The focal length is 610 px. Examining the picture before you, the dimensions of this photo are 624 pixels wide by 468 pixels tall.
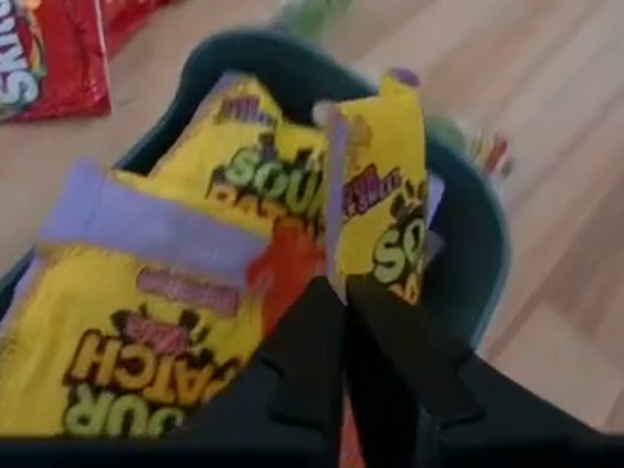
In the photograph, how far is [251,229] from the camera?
14.9 cm

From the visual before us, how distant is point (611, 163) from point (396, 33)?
11.1 centimetres

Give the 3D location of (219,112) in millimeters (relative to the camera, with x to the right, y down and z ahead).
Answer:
(-26, -34, 166)

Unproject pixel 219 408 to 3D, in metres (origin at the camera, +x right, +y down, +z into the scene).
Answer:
(-0.010, 0.018, 0.064)

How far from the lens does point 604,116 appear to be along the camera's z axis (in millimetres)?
285

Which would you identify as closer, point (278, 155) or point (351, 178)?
point (351, 178)

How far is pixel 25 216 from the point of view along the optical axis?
0.190m

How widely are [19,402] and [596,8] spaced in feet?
1.040

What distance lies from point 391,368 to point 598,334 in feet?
0.634

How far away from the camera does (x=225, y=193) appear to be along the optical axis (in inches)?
6.07

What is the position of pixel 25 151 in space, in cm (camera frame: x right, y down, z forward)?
(-9.6, -2.8, 19.8)

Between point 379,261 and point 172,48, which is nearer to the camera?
point 379,261

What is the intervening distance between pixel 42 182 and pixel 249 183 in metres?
0.084

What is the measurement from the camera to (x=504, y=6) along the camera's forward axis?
29.3 cm

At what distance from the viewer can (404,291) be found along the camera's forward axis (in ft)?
0.426

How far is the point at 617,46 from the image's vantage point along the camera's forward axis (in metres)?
0.306

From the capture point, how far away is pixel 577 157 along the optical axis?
270 millimetres

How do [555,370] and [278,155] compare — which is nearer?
[278,155]

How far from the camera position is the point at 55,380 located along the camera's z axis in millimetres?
126

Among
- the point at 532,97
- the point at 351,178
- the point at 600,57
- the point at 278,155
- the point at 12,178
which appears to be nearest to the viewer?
the point at 351,178

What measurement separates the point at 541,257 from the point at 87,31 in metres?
0.192

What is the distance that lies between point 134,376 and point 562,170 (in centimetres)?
20.6

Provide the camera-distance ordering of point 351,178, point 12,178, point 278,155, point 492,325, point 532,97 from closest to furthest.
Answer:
point 351,178
point 278,155
point 12,178
point 492,325
point 532,97
